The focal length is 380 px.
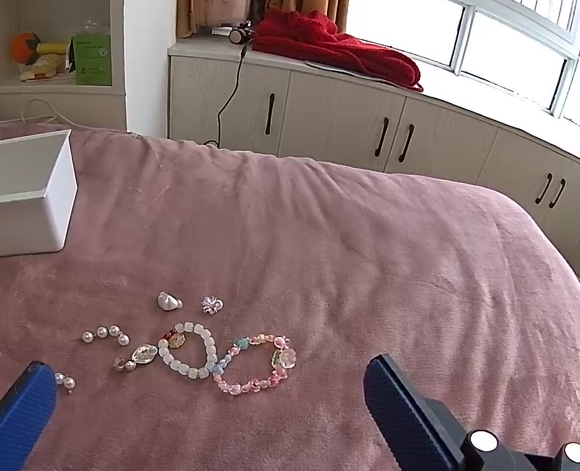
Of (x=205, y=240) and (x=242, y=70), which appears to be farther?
(x=242, y=70)

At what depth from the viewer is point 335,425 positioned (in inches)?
12.79

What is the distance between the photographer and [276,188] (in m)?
0.601

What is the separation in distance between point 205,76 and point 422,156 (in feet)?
2.357

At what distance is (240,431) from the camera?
303mm

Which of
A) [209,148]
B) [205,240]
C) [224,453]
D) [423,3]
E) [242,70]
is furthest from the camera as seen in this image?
[423,3]

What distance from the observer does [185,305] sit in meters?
0.408

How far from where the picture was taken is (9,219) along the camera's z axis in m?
0.369

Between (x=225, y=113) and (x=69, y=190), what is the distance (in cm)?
70.4

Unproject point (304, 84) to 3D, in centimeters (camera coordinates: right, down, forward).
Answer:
(5.5, -43.3, 104.6)

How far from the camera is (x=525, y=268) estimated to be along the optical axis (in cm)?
52.6

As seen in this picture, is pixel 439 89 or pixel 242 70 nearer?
pixel 242 70

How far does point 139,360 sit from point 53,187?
23.8 cm

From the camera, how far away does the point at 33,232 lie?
1.294 feet

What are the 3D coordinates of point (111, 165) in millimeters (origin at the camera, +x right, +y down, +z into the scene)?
(-297, -122, 589)

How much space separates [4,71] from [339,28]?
1180 mm

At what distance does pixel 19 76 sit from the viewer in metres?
0.747

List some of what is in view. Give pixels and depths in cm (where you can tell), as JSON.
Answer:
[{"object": "pink bead bracelet", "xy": [258, 364]}, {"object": "small silver flower", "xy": [210, 304], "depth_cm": 41.2}, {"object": "crystal pendant", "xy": [141, 355], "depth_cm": 34.9}, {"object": "white bead bracelet", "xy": [195, 352]}]
